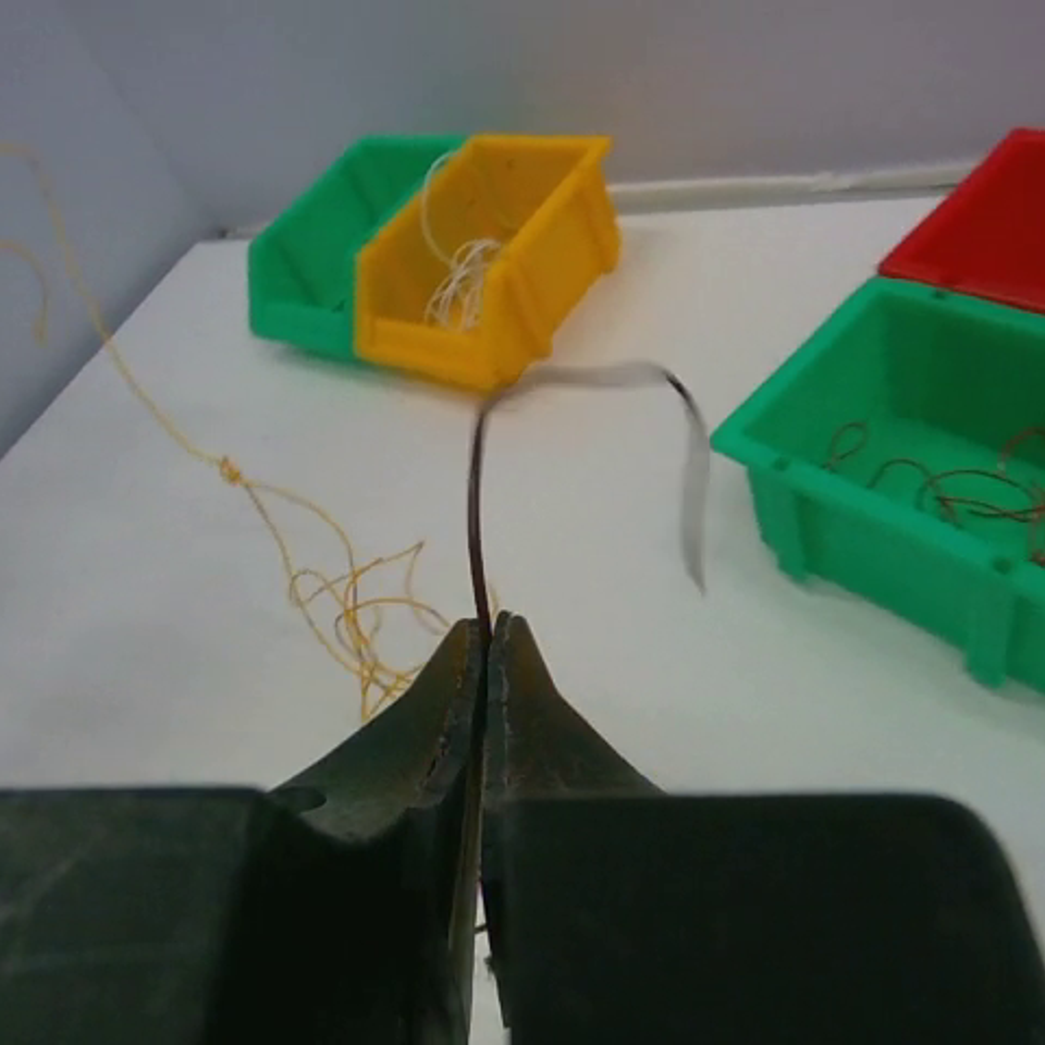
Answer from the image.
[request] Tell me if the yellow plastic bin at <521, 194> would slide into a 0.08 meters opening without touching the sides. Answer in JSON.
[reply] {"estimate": false}
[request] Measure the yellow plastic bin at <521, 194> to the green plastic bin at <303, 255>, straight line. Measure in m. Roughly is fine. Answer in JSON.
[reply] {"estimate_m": 0.17}
